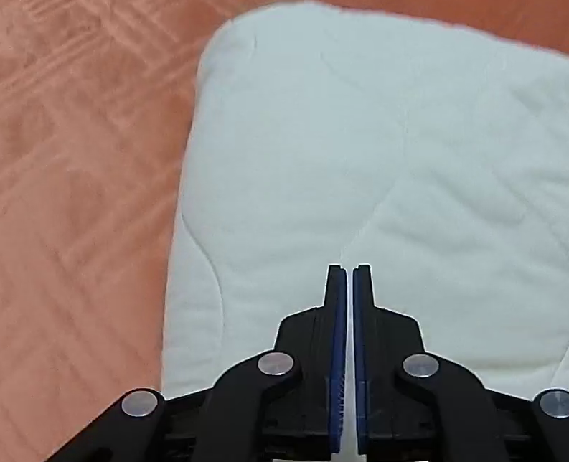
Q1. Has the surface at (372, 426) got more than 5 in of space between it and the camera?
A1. No.

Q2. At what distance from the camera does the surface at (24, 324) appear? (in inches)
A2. 9.4 in.

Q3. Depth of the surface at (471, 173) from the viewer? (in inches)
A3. 7.5 in.

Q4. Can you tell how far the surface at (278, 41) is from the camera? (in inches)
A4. 9.3 in.

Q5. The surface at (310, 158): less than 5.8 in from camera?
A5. No.

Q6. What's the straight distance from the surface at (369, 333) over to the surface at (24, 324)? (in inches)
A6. 9.3 in.

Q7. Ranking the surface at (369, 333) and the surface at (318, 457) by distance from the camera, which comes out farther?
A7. The surface at (369, 333).

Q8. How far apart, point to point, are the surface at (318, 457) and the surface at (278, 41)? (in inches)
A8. 8.7 in.

